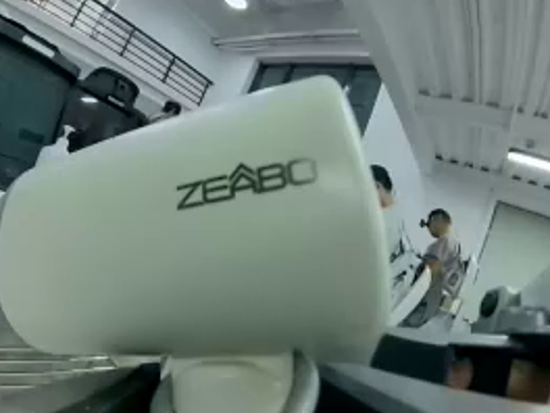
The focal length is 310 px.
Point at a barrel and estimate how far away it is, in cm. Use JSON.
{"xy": [192, 230], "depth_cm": 8.1}
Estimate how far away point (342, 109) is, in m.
0.079
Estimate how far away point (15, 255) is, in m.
0.097
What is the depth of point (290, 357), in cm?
8.7
